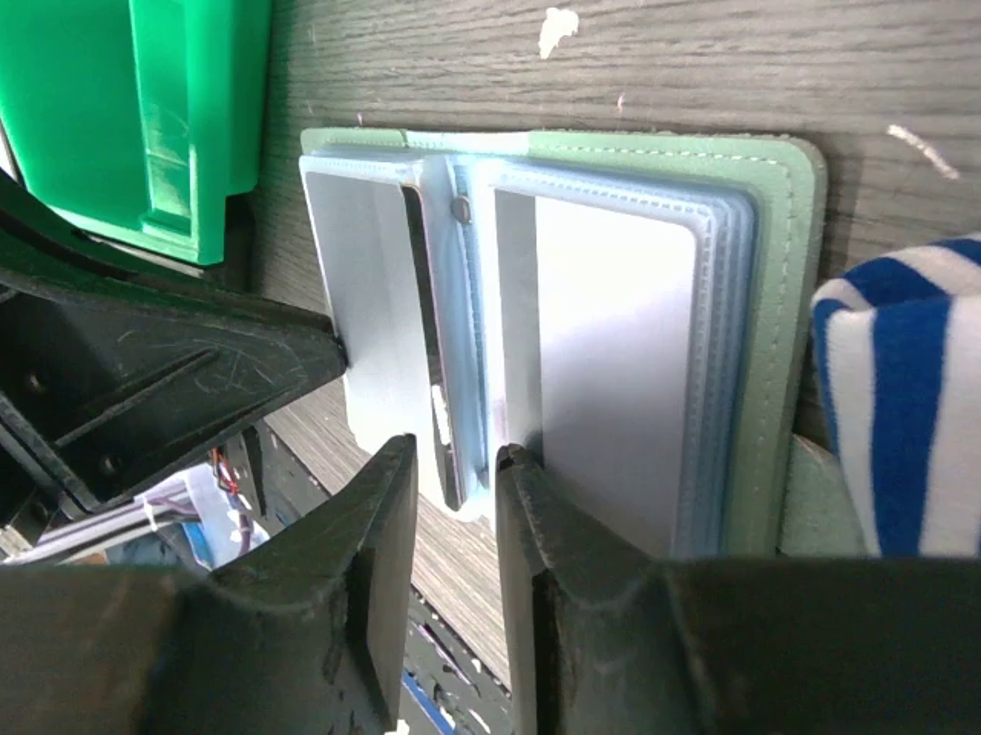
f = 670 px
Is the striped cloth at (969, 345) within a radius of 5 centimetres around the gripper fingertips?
No.
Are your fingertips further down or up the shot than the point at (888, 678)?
Up.
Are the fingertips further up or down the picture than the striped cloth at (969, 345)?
Down.
